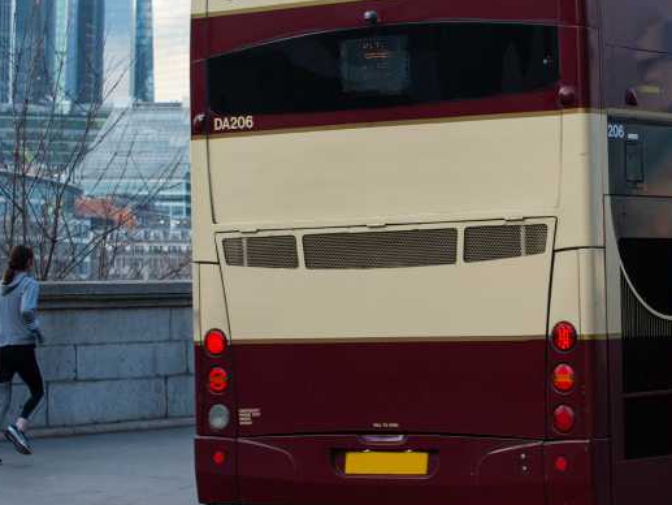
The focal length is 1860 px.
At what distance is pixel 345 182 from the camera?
9.20 metres

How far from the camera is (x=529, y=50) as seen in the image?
8.72m

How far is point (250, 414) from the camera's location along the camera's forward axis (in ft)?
31.1

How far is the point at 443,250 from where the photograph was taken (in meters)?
8.96

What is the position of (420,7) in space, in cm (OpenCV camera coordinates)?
(41, -120, 903)

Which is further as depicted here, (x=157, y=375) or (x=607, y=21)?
(x=157, y=375)

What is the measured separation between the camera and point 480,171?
8821 mm

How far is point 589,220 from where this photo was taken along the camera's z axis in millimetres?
8533

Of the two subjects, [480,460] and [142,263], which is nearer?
[480,460]

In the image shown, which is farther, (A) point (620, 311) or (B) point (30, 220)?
(B) point (30, 220)

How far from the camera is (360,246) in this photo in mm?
9190

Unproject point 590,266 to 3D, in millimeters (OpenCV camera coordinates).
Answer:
(1174, 64, 8533)

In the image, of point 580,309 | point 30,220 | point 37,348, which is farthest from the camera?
point 30,220

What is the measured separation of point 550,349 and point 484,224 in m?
0.68

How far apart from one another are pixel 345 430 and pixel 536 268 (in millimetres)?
1299

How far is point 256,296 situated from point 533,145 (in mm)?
1726

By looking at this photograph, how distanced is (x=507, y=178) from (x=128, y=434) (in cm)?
944

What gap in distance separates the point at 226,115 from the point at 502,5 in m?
1.66

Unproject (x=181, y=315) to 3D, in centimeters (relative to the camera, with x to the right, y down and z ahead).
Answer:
(-153, 62, 1852)

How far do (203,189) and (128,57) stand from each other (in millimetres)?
29415

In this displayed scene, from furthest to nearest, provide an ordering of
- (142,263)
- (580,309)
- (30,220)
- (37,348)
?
(142,263) > (30,220) > (37,348) > (580,309)

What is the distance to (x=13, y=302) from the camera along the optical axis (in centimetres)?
1510

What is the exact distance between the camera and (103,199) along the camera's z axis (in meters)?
31.0
